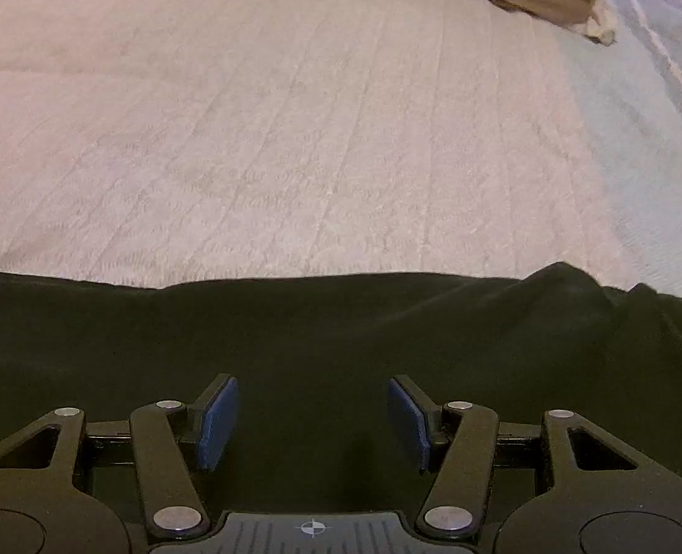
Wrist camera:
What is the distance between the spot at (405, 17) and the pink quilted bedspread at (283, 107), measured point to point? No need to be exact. 10 in
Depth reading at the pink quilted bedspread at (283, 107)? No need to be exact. 14 in
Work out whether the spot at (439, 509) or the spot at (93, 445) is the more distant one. the spot at (93, 445)
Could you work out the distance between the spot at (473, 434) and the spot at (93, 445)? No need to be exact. 3 in
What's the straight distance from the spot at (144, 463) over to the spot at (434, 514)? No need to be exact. 2 in
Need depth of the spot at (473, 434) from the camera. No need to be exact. 3 in
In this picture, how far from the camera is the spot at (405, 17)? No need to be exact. 19 in
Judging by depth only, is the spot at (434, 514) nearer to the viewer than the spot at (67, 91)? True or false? true
